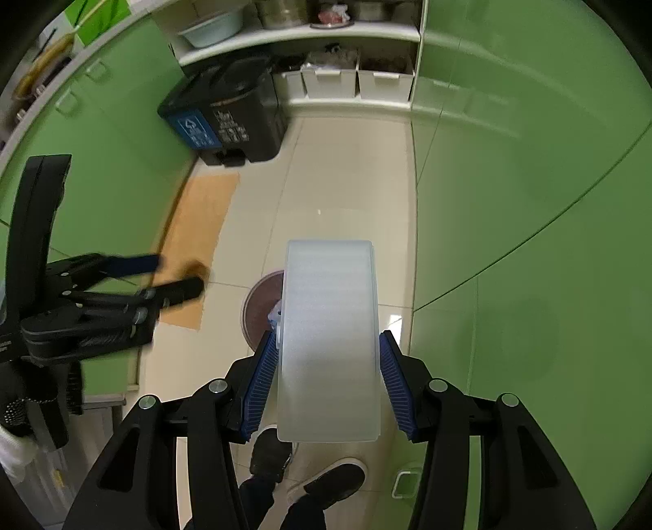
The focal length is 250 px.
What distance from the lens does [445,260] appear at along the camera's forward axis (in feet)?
1.370

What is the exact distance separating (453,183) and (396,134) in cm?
64.3

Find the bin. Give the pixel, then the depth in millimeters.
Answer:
[261, 314], 609 millimeters

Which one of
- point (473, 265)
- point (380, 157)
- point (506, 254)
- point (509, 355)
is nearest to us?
point (509, 355)

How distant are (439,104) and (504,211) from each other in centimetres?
39.7

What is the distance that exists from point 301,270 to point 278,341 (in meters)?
0.039

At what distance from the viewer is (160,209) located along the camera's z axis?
79.3cm

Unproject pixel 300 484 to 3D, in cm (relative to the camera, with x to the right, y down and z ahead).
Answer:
(-8.5, 63.2, 56.6)

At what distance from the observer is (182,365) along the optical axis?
0.715 metres

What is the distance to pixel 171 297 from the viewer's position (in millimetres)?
135

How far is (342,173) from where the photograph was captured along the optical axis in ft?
2.743

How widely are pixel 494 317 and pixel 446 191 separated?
29.3 centimetres

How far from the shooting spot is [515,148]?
17.0 cm

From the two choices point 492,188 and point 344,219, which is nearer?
point 492,188

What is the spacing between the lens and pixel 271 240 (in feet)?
2.603

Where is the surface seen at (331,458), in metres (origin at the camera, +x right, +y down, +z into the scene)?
(0.008, 0.530, 0.596)

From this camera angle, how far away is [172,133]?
2.421 feet

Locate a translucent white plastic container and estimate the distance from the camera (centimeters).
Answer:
(330, 285), 12.8 centimeters

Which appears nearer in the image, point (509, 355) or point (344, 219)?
point (509, 355)
